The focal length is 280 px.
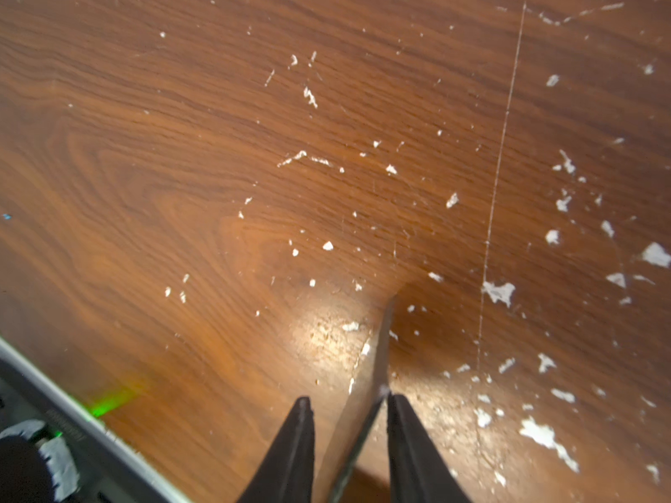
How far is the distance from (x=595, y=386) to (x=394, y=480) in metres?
0.100

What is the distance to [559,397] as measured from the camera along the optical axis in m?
0.119

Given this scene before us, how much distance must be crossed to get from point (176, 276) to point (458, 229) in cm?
16.6

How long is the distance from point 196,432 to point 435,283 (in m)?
0.167

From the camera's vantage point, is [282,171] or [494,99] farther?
[282,171]

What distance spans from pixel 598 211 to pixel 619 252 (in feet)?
0.059

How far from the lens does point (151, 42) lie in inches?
7.13

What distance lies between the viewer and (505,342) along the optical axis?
0.411 feet

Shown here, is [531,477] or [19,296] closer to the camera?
[531,477]

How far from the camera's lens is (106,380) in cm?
19.8

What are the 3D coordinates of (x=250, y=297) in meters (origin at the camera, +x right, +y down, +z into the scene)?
(-0.049, 0.025, 0.163)

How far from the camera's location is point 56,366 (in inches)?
8.33

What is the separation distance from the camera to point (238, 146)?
16.4cm

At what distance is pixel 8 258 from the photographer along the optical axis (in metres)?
0.224

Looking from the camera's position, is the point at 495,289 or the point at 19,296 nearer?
the point at 495,289

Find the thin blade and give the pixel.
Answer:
(380, 348)

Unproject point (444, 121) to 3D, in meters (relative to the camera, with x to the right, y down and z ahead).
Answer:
(0.052, -0.057, 0.132)

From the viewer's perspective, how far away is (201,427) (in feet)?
0.574
